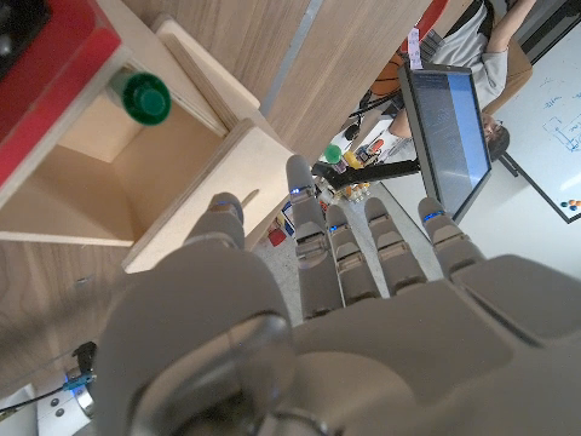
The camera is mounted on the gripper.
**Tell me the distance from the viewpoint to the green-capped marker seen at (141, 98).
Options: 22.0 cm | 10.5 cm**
10.5 cm

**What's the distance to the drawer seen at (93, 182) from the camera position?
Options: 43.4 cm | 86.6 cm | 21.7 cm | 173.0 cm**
21.7 cm

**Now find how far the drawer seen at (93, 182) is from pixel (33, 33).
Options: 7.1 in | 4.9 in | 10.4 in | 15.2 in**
4.9 in

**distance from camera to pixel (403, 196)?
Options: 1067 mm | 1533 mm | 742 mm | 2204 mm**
2204 mm

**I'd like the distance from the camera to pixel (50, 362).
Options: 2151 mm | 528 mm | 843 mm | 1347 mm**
528 mm

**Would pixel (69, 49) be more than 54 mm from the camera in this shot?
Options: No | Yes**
Yes

